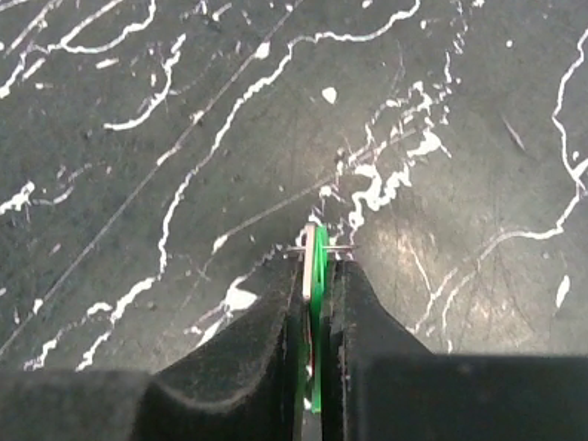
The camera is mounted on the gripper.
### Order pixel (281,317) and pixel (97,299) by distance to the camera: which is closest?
The nearer to the camera, of pixel (281,317) and pixel (97,299), is pixel (281,317).

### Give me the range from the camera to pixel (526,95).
The camera sees pixel (526,95) at a depth of 189 millimetres.

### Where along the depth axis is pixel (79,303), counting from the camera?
Pixel (79,303) sits 199 millimetres from the camera.

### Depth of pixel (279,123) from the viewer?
The photo places pixel (279,123) at a depth of 195 millimetres.

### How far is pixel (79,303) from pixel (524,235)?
Going straight from pixel (79,303) to pixel (524,235) covers 149 millimetres.

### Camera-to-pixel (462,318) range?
The range from the camera to pixel (462,318) is 191 millimetres.

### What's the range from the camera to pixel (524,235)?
The depth of pixel (524,235) is 189 millimetres.

